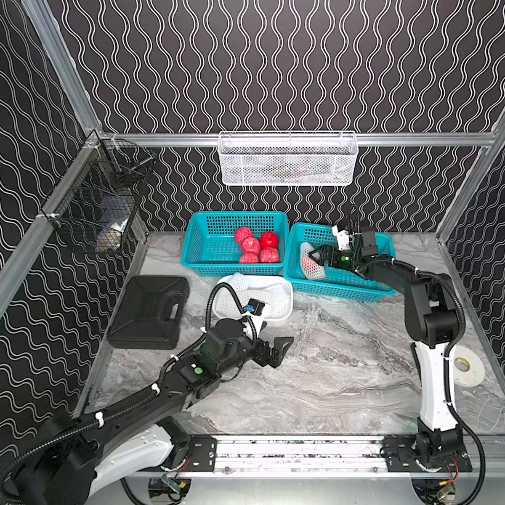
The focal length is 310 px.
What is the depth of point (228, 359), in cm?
65.8
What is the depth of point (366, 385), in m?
0.872
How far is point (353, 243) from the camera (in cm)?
90.2
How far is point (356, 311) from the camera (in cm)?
101.9
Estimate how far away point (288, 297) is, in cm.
98.1
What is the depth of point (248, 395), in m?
0.854
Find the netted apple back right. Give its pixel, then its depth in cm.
(242, 234), 113.7 cm
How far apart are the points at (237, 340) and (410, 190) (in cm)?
85.7
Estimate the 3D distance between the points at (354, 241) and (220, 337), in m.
0.492
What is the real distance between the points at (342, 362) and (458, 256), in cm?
63.1
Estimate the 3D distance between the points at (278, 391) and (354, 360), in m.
0.239
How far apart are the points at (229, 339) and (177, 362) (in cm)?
12.0
